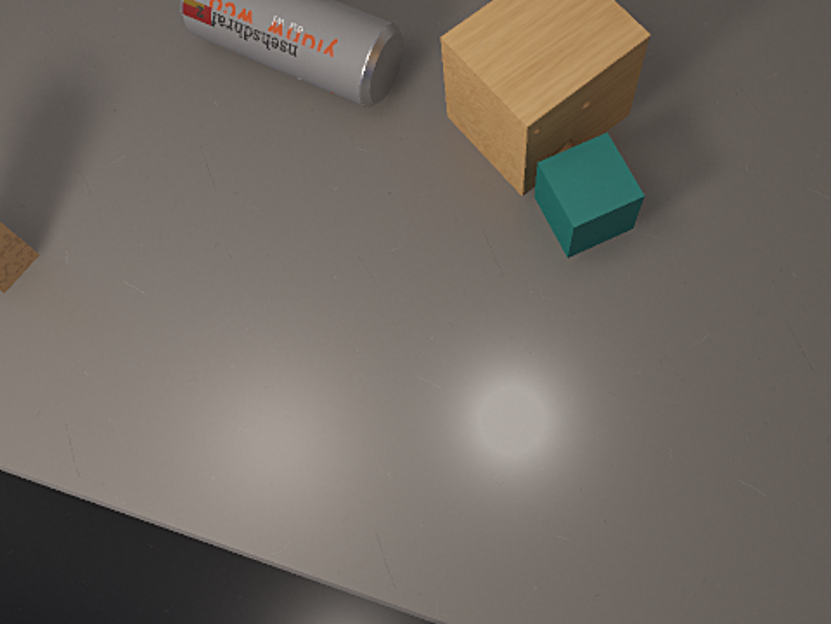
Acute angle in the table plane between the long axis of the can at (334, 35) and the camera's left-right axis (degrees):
27 degrees
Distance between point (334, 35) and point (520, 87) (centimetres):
12.7 centimetres
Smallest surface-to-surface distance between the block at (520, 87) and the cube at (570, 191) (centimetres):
0.5 centimetres
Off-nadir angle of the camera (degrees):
20 degrees
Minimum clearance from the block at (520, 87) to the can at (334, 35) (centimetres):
4.1 centimetres
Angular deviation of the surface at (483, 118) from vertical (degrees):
0 degrees
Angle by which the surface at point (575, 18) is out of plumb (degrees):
90 degrees
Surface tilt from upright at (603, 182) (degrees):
90 degrees
